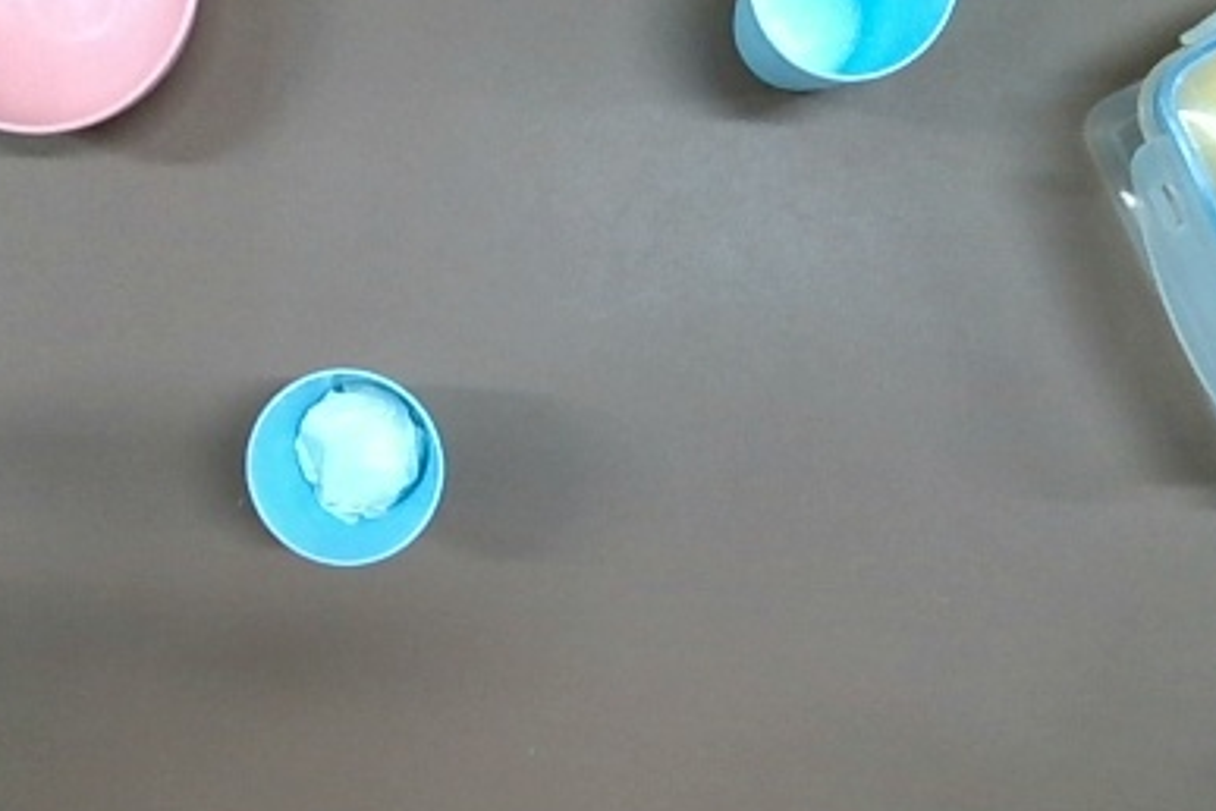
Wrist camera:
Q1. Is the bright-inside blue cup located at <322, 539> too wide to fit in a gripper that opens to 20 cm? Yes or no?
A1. no

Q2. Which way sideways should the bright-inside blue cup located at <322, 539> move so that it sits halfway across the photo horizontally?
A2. right

